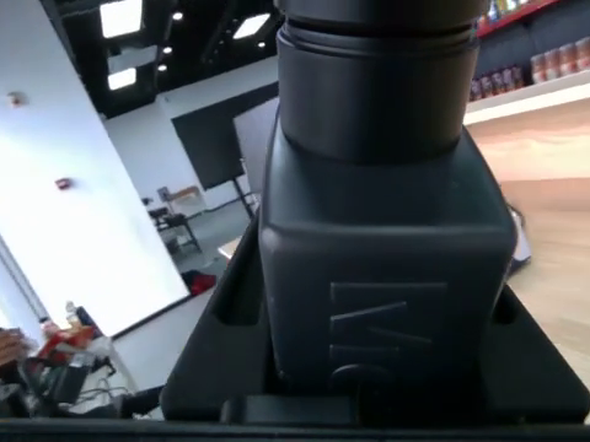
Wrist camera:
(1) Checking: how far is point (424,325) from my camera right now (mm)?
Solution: 62 mm
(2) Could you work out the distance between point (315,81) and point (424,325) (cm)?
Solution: 4.1 cm
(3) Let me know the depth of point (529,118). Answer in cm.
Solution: 73.1 cm
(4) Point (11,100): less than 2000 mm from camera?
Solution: no
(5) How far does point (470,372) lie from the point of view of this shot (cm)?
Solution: 6.9 cm
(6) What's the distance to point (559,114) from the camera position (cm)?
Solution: 67.2 cm
